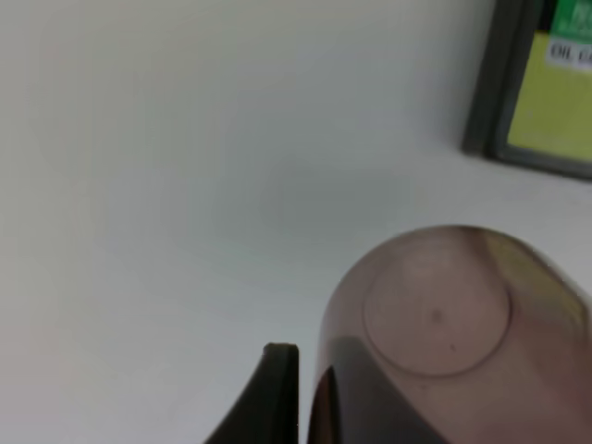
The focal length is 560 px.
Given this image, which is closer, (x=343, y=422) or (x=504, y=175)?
(x=343, y=422)

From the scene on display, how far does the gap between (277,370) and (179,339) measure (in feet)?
0.469

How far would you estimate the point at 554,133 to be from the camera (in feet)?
0.587

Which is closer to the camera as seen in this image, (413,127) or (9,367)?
(413,127)

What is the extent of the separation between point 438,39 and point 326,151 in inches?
2.28

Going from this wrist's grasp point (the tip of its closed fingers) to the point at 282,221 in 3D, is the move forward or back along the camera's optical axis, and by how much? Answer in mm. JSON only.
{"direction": "forward", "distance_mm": 102}

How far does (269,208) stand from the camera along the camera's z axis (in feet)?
0.738

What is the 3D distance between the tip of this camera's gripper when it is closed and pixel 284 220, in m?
0.108

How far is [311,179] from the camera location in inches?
8.74

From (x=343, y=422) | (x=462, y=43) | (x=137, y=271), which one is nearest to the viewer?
(x=343, y=422)

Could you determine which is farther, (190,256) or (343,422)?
(190,256)

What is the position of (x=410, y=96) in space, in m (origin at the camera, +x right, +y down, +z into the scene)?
(0.042, -0.049, 0.214)

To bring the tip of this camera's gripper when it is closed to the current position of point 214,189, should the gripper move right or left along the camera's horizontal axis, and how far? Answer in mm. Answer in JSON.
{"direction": "left", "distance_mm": 38}

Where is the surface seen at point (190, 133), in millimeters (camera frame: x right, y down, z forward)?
(-43, -36, 218)

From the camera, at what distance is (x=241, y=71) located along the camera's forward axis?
213mm

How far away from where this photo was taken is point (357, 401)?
0.309 ft

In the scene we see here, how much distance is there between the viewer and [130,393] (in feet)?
0.797

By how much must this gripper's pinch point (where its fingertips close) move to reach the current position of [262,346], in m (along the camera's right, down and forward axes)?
(-0.020, 0.021, 0.114)

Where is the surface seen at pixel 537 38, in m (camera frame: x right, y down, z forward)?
(0.072, -0.057, 0.172)

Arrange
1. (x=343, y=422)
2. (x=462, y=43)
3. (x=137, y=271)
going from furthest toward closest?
(x=137, y=271)
(x=462, y=43)
(x=343, y=422)

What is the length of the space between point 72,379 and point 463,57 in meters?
0.206

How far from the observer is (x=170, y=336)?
0.237 meters

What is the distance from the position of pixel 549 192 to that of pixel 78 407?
216 mm

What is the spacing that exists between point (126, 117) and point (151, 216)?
4.0 centimetres

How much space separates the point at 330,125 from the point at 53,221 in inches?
4.61

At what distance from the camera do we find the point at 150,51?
211 millimetres

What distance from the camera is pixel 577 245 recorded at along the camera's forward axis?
0.746 ft
